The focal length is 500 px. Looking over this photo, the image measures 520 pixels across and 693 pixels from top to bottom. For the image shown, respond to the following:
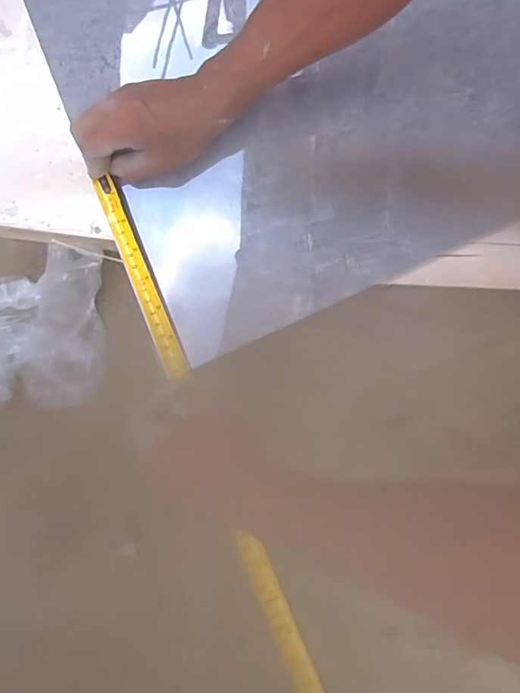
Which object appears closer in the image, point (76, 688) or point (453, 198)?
point (453, 198)

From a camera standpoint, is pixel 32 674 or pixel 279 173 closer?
pixel 279 173

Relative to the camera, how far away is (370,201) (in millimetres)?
410

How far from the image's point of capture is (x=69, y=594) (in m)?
0.680

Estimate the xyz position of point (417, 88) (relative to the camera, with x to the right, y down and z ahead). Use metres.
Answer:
(0.141, -0.231, 0.394)

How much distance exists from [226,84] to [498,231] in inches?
10.45

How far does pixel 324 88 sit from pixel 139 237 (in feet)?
0.680

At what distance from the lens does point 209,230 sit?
0.415 metres

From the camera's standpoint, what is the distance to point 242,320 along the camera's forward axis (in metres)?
0.420

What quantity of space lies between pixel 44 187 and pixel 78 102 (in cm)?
8.4

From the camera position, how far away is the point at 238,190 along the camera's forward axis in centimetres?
40.9

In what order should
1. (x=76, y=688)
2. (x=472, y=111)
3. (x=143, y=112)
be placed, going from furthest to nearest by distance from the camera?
(x=76, y=688) > (x=472, y=111) > (x=143, y=112)

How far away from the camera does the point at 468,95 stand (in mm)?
396

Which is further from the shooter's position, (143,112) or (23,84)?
(23,84)

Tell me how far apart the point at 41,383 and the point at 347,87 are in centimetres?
48.6

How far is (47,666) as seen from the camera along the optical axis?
680 millimetres

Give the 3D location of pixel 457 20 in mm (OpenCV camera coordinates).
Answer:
(183, -296, 385)

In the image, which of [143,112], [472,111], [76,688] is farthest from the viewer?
[76,688]

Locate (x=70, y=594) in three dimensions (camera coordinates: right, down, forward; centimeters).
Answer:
(-20.8, 24.1, 68.0)

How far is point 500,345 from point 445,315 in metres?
0.058

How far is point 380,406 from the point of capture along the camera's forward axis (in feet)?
1.858

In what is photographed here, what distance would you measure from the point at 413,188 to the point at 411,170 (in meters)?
0.016

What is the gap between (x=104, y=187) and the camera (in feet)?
1.314
